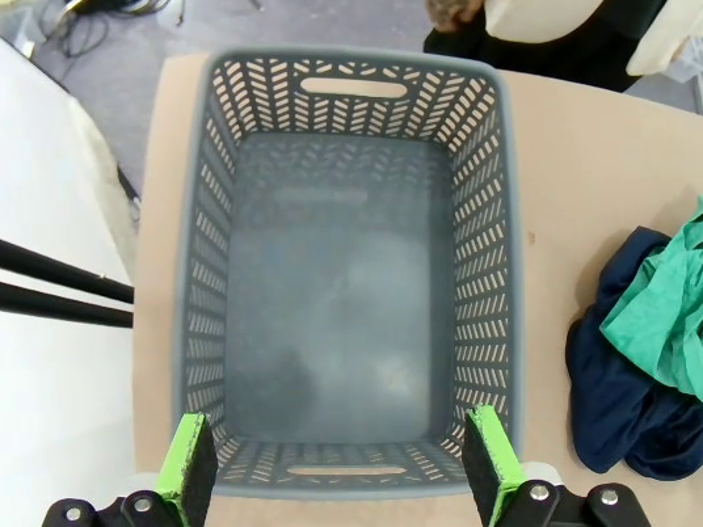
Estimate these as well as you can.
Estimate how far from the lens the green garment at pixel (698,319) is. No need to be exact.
36 cm, roughly.
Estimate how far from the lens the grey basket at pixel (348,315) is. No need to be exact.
41 cm, roughly.
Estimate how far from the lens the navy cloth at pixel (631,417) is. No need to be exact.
39 cm, roughly.
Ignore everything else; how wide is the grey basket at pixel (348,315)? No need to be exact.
The grey basket at pixel (348,315): about 22 cm.
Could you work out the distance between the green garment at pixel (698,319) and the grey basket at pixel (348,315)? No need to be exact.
Estimated: 32 cm.
